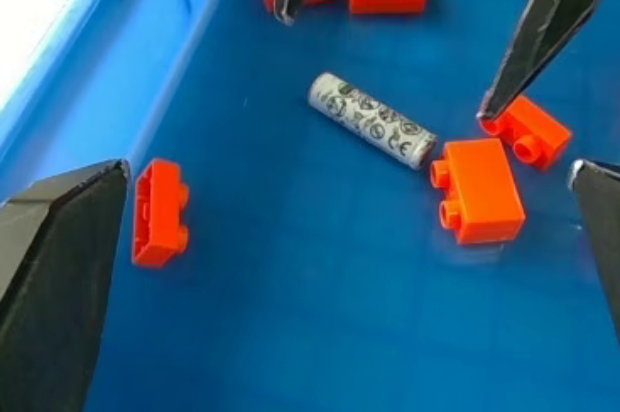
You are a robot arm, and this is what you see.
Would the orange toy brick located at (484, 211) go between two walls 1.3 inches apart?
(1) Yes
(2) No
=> 1
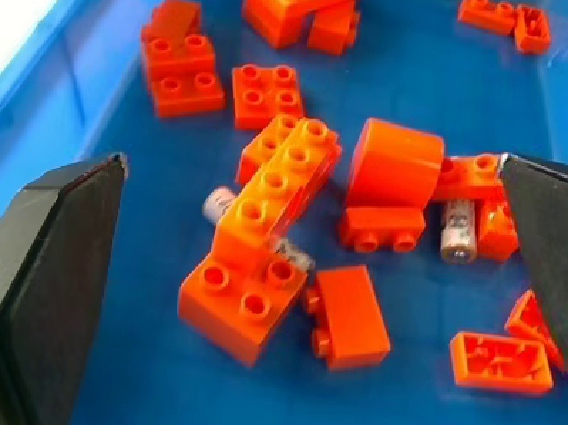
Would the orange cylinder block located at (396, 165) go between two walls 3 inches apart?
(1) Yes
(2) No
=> 1
